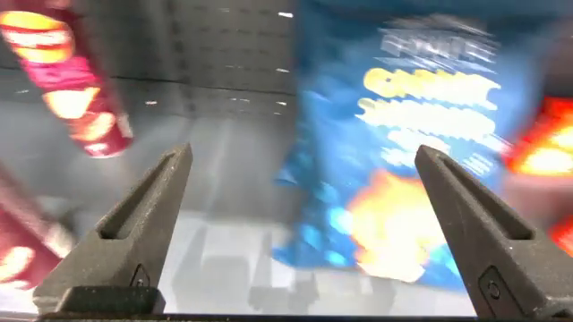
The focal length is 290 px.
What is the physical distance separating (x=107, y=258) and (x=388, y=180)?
0.700 feet

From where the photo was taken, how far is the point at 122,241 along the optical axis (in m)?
0.074

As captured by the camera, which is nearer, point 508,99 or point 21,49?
point 508,99

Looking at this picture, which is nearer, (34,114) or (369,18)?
(369,18)

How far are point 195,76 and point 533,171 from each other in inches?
20.18

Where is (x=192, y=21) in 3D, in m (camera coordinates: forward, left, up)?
(0.365, 0.114, 0.174)

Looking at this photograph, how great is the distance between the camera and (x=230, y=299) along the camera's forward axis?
11.08 inches

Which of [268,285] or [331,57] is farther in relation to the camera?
[268,285]

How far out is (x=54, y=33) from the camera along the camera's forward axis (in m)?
0.304

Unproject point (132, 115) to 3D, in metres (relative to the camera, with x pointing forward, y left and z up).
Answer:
(0.466, 0.240, 0.071)

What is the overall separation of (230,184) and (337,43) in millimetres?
232

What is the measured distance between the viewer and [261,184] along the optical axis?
390 mm

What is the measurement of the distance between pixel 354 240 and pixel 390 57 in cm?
15.3

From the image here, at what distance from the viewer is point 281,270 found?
1.000 ft

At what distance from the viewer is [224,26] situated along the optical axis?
0.368 metres

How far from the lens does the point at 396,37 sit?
22.2 cm

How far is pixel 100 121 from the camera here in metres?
0.374
